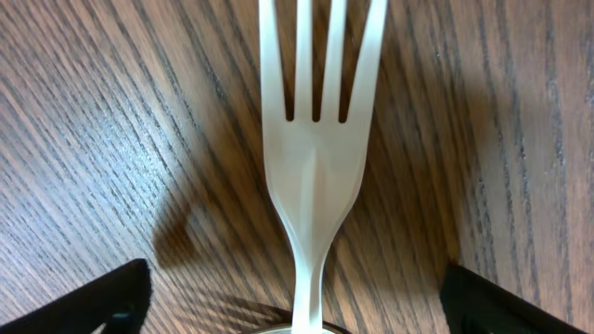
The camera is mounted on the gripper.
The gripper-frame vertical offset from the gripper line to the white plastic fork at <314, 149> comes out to 4 cm up.
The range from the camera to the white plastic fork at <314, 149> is 8 cm.
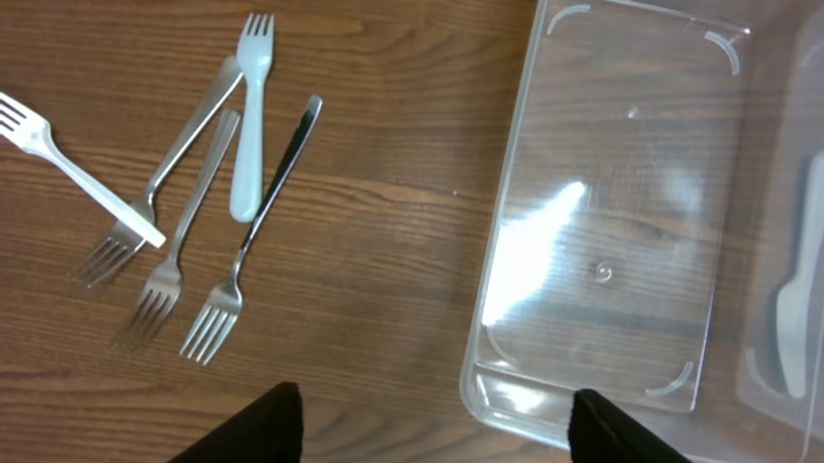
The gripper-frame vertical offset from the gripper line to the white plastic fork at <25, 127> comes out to 1 cm up.
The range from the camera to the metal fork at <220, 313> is 31 cm.
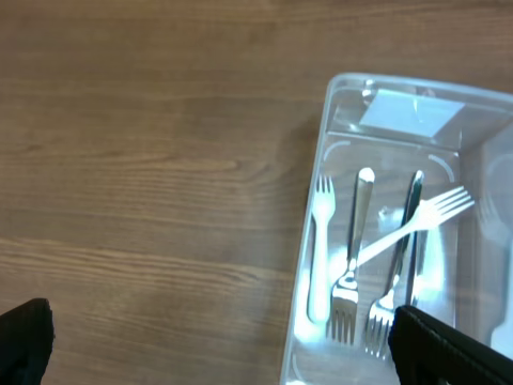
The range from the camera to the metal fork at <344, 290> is 36 cm.
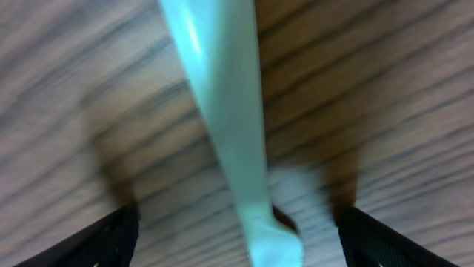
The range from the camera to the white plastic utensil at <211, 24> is 6 cm.
